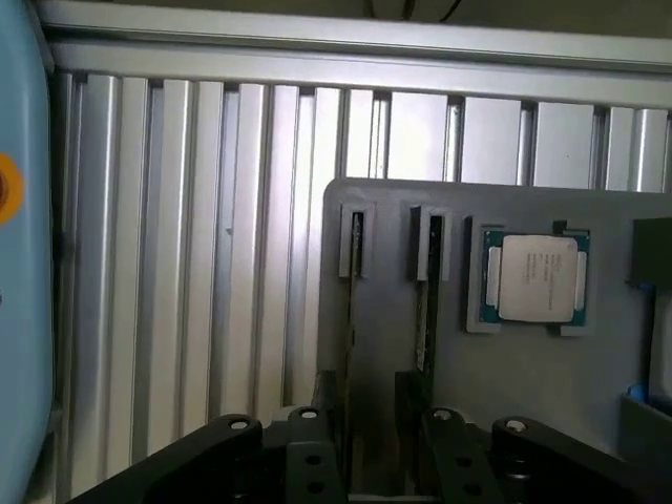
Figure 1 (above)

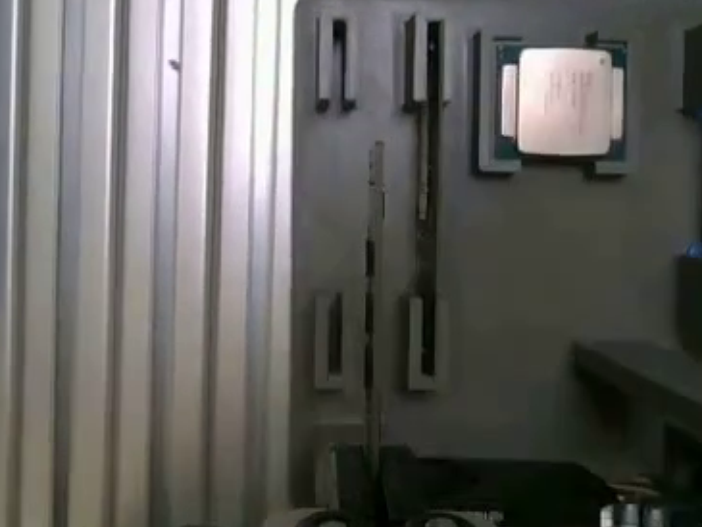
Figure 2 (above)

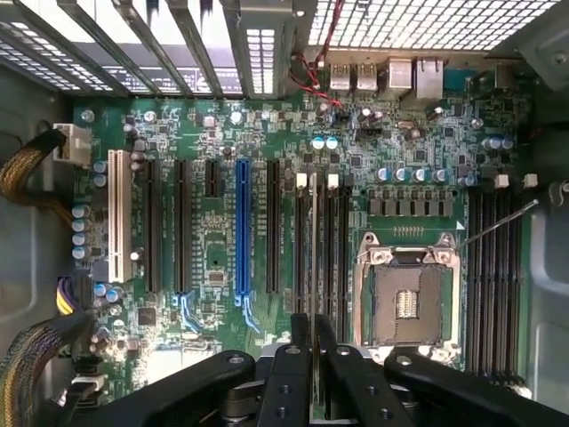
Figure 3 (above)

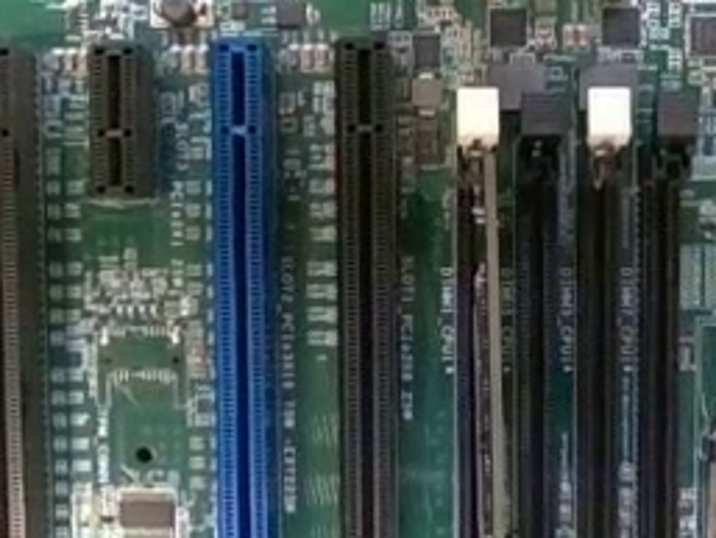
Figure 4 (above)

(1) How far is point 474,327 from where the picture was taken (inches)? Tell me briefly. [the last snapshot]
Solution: It's 7.3 inches away.
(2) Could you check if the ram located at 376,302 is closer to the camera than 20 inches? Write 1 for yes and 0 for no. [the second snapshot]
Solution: 1
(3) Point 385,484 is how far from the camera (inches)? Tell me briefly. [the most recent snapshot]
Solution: 7.2 inches, roughly.
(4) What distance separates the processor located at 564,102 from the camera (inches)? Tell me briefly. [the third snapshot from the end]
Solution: Estimated at 11.8 inches.
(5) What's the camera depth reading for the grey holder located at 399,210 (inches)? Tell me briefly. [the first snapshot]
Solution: I'd say 8.4 inches.
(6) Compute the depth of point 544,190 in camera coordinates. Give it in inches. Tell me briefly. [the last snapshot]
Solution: Close to 7.1 inches.
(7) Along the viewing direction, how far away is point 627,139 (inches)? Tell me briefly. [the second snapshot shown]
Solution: Looks like 12.1 inches.
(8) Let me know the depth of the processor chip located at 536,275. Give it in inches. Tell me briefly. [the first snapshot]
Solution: That's 7.9 inches.
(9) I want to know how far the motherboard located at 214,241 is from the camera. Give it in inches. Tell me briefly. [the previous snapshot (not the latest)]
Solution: Its depth is about 9.5 inches.
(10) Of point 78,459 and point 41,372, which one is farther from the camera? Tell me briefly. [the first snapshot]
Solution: Point 78,459 is farther.
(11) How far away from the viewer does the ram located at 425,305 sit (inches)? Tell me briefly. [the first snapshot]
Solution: Its depth is about 7.8 inches.
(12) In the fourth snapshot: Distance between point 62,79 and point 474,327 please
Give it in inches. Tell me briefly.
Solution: Approximately 3.3 inches.
